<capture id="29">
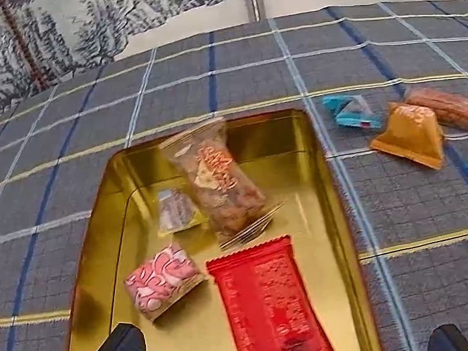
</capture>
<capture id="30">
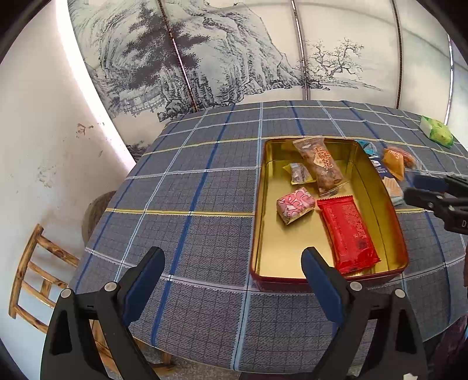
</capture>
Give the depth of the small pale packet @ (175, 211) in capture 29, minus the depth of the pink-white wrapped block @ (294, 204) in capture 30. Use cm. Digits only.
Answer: 5.4
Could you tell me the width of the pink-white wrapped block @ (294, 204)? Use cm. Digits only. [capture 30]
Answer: 3.4
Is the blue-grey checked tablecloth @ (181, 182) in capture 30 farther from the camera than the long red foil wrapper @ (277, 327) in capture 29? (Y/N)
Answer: Y.
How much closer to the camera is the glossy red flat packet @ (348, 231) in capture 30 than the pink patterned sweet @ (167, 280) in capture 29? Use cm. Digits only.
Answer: 4.3
